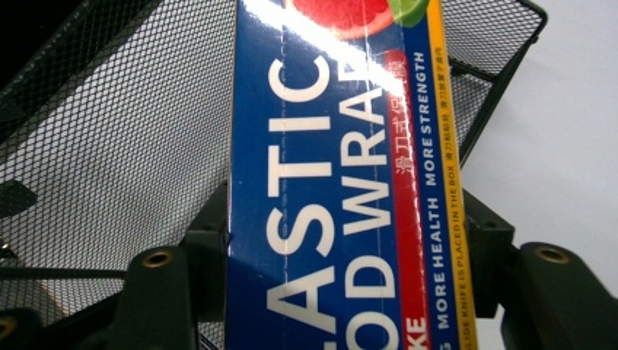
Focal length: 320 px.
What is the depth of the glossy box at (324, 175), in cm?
7.8
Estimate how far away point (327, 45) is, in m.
0.08
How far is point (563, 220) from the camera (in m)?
0.23
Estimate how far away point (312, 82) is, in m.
0.08
